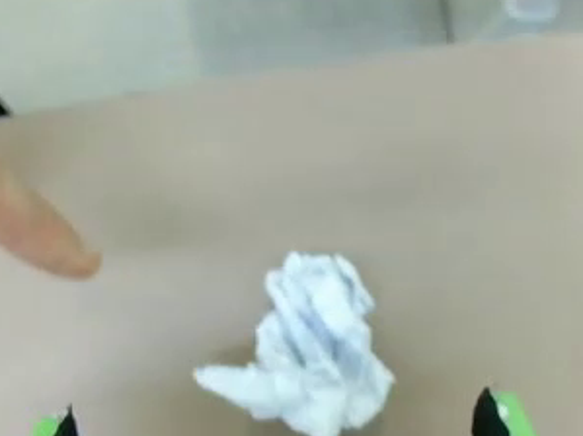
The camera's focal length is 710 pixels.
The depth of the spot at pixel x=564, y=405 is 10 in.
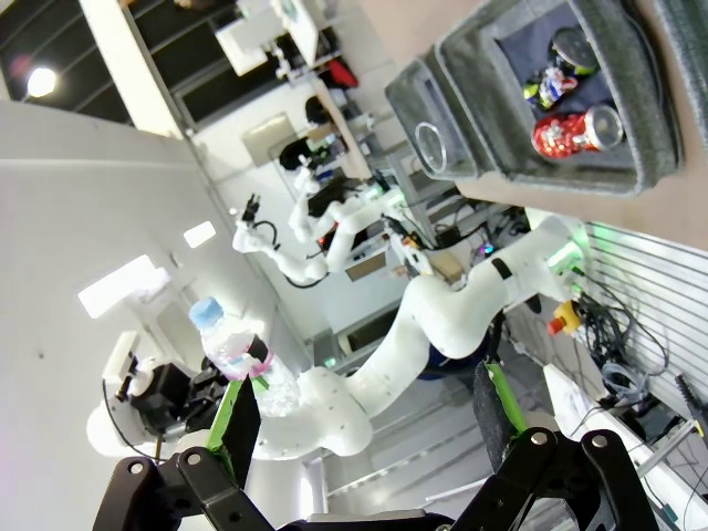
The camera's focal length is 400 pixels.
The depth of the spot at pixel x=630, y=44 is 9 in.
